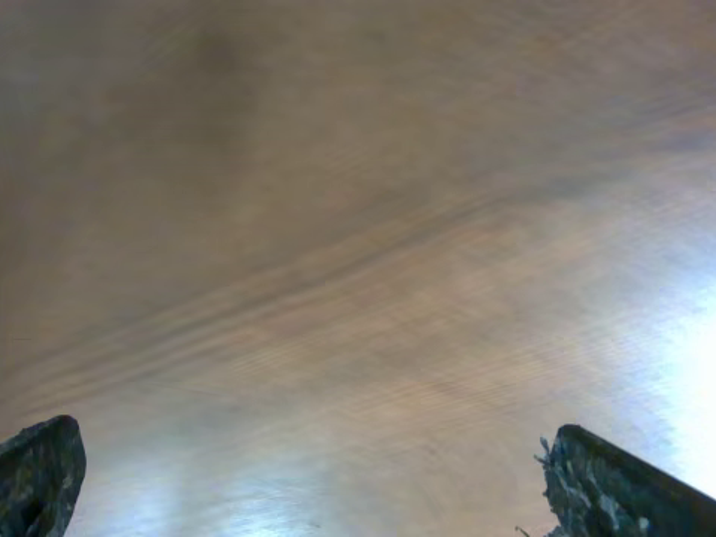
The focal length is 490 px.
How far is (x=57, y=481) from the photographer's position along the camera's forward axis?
0.081 m

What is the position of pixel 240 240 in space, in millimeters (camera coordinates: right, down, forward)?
(-74, -17, 299)

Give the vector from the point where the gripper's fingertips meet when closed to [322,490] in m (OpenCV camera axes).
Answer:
(-0.017, 0.115, 0.231)

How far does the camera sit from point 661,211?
0.248 metres

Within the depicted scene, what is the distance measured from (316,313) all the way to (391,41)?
0.525ft

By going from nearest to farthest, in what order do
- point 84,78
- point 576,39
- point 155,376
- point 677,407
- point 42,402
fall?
point 576,39
point 677,407
point 84,78
point 155,376
point 42,402

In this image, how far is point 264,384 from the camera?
1.041 ft

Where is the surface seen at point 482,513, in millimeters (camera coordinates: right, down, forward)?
(76, 151, 304)

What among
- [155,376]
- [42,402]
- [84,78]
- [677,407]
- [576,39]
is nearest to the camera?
[576,39]

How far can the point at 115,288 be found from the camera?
0.327 metres

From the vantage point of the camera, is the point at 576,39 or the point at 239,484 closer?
the point at 576,39

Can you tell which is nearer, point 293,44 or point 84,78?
point 293,44

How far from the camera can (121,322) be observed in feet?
1.088

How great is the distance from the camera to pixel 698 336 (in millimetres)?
257

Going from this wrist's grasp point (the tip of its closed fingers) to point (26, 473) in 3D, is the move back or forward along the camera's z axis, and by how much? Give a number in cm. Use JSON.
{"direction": "back", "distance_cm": 2.2}

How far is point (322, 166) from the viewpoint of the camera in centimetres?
27.8

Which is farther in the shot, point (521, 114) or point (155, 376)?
point (155, 376)

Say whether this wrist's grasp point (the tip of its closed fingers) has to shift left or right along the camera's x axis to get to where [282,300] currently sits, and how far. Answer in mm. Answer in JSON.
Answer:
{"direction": "left", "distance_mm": 40}

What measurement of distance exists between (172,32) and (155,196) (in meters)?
0.100

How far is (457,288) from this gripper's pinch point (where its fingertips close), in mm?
195

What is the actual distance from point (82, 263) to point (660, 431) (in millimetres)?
373

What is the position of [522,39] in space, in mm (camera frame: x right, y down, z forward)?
(81, -113, 244)

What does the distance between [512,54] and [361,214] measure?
0.111 m

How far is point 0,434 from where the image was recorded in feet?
1.258

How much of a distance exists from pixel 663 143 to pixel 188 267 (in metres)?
0.273

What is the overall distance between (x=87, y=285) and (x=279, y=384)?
6.17 inches

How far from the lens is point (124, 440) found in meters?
0.355
